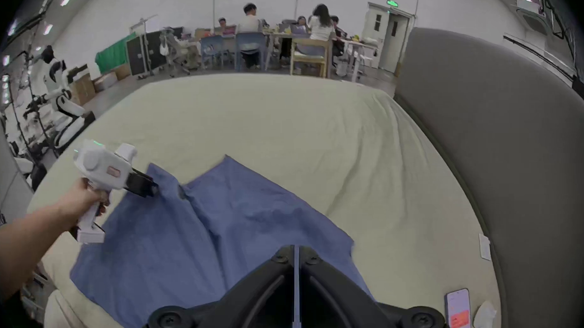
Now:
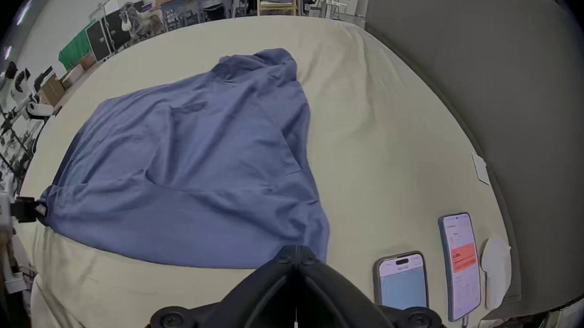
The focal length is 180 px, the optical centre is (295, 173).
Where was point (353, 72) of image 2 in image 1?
[391, 161]
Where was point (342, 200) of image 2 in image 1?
[382, 284]
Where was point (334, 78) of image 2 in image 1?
[376, 170]
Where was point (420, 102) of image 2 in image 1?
[442, 189]
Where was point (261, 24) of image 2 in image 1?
[301, 90]
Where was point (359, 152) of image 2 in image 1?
[395, 245]
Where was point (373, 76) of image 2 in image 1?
[406, 165]
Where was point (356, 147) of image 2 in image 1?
[393, 242]
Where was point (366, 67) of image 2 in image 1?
[400, 154]
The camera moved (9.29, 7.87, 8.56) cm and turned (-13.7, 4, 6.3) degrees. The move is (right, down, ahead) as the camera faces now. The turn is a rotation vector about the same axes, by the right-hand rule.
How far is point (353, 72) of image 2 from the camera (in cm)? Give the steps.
In image 1: (391, 161)
Lens distortion: too large to triangulate
Estimated depth ≈ 40.5 cm
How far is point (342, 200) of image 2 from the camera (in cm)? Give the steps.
In image 1: (382, 284)
Lens distortion: too large to triangulate
Estimated depth ≈ 22.0 cm
